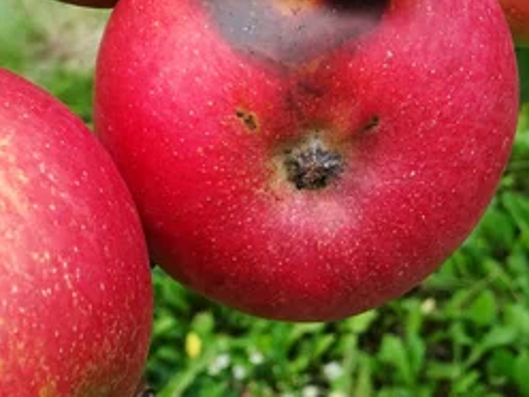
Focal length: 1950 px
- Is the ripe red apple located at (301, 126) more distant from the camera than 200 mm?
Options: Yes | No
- Yes
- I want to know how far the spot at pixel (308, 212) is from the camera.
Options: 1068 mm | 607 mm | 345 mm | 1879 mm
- 345 mm
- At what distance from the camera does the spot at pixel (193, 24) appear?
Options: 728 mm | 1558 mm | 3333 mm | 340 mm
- 340 mm
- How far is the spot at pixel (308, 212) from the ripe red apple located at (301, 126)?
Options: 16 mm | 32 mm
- 16 mm
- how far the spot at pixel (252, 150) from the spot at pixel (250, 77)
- 14 mm
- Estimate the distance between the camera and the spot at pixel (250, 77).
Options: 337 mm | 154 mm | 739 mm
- 337 mm
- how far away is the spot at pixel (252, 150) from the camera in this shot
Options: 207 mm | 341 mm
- 341 mm
